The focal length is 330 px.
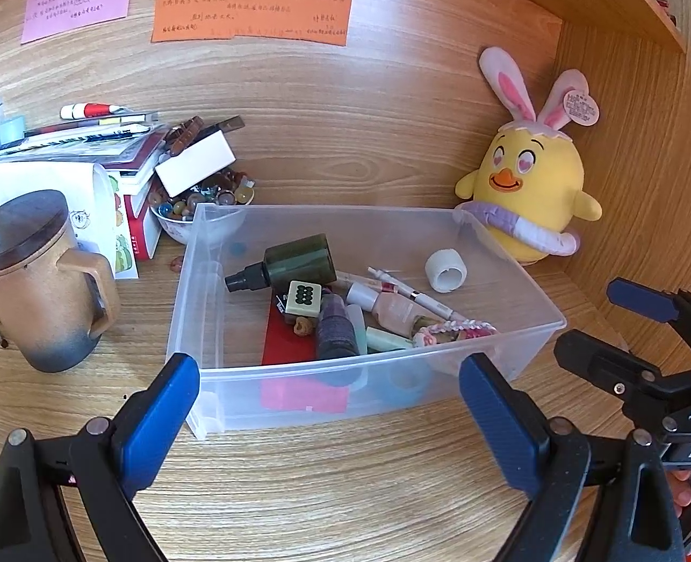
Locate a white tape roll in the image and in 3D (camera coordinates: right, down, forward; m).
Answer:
(447,269), at (0.098, -0.010, 0.306)

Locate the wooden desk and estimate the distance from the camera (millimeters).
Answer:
(330, 509), 160 millimeters

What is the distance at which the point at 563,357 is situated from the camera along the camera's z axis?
0.409ft

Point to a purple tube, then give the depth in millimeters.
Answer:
(337, 334), 191 millimeters

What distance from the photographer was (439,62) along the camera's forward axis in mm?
327

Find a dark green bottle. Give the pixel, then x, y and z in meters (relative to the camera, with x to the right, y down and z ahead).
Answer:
[295,261], at (-0.039, -0.015, 0.258)

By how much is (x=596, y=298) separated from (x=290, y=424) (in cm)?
40.9

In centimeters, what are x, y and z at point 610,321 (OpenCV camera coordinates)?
(34.7, 5.8, 32.7)

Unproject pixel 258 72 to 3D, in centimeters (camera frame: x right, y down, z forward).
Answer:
(-9.0, -22.1, 29.1)

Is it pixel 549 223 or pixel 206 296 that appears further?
pixel 549 223

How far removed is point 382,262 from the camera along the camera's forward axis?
0.332 m

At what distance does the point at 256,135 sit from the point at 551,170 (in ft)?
1.108

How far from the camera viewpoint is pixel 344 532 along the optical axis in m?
0.149

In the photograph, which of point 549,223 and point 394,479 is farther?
point 549,223

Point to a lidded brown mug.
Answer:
(37,288)

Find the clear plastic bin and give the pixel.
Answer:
[534, 326]

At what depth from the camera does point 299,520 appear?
0.496 ft

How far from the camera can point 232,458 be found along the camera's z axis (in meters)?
0.173

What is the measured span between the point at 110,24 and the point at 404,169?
0.406 meters

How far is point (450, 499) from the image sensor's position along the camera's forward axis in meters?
0.170

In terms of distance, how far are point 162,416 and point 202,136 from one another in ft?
0.869

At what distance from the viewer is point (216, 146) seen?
0.877 feet
